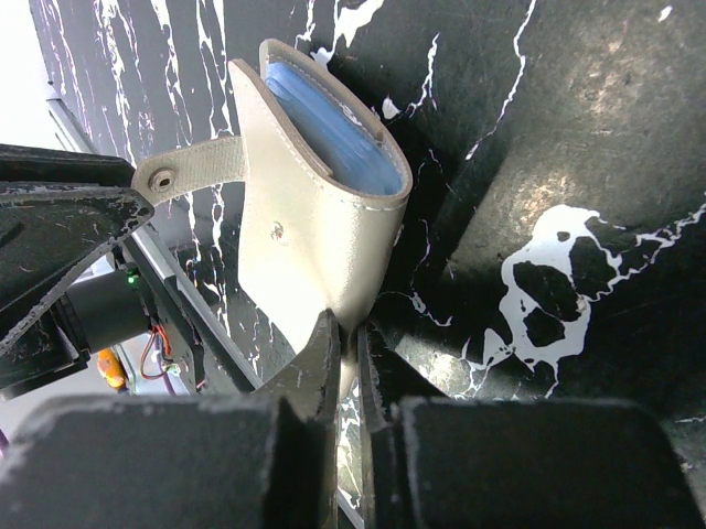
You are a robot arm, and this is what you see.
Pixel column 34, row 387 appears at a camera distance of 12.6 inches.
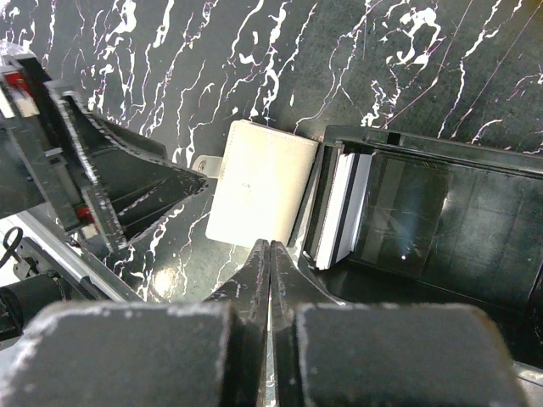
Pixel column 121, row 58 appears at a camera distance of 14.7 inches.
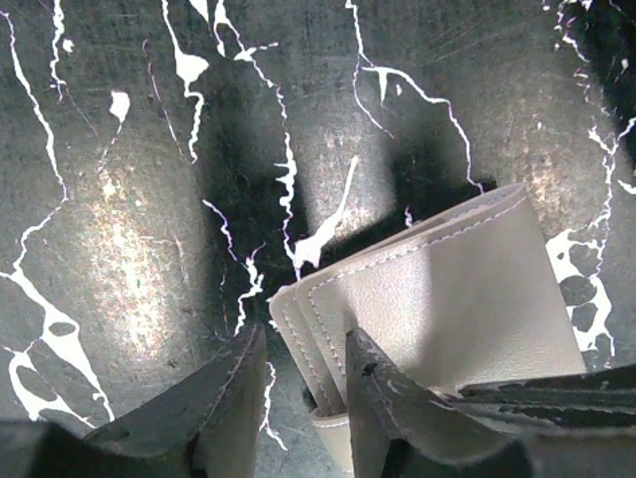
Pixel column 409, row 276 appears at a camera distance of 5.8 inches.
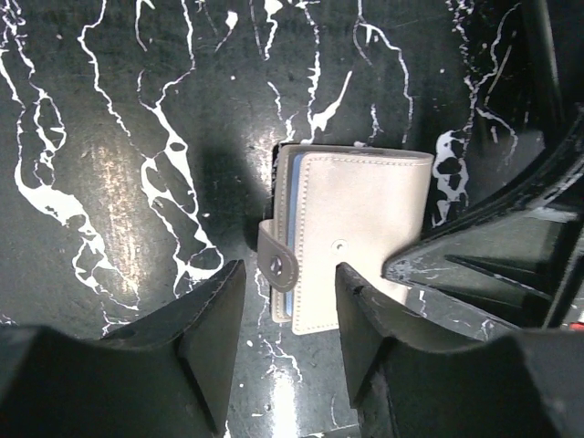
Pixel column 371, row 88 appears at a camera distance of 7.6 inches.
